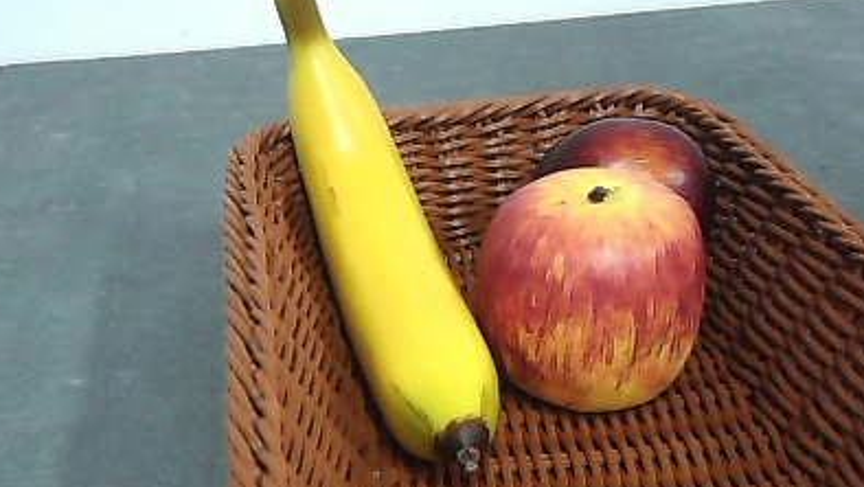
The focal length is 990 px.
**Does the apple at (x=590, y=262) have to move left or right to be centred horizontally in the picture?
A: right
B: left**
B

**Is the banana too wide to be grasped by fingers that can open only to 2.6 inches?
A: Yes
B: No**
B

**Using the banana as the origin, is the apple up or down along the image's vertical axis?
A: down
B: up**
B

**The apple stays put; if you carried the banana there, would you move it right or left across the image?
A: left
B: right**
B

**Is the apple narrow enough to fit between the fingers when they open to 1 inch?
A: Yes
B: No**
B

